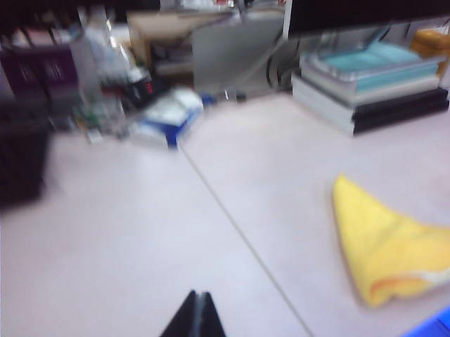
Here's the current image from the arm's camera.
The forward distance from the fingertips along the gripper's axis to the rag near (x=387, y=246) is 22.2 centimetres.
I need to move sideways to line up with the rag near (x=387, y=246), and the move is 18.9 centimetres to the right.
